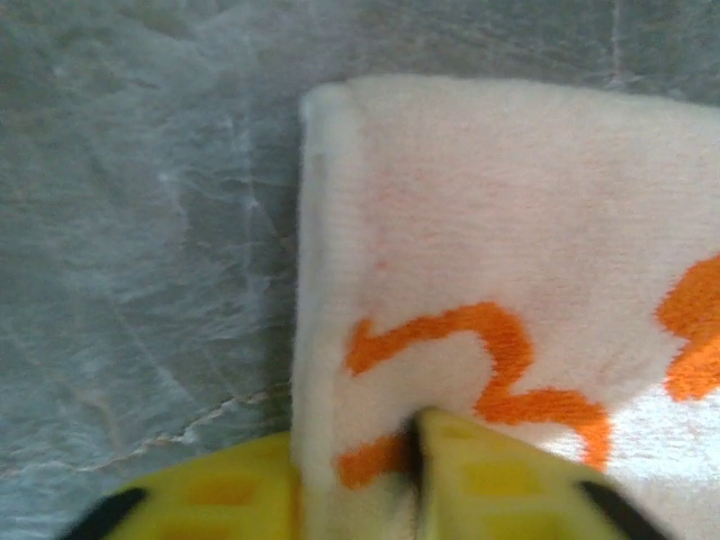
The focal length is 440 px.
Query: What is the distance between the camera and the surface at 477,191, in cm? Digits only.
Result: 8
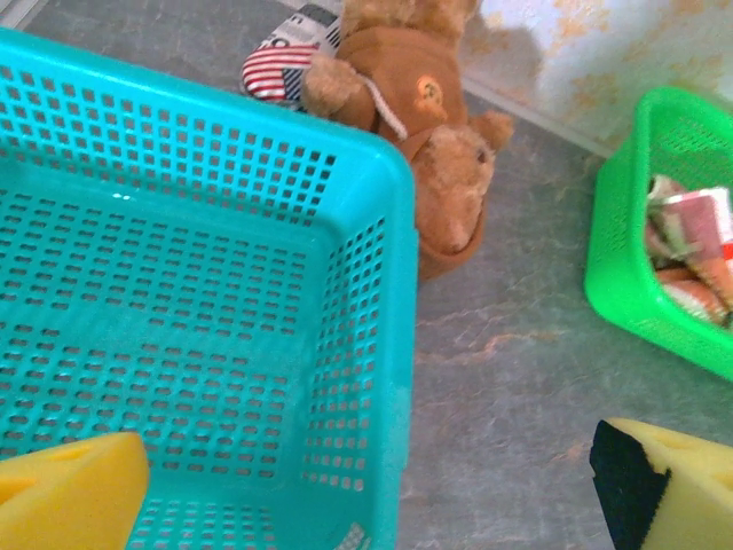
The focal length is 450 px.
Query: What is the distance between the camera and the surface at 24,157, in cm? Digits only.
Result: 30
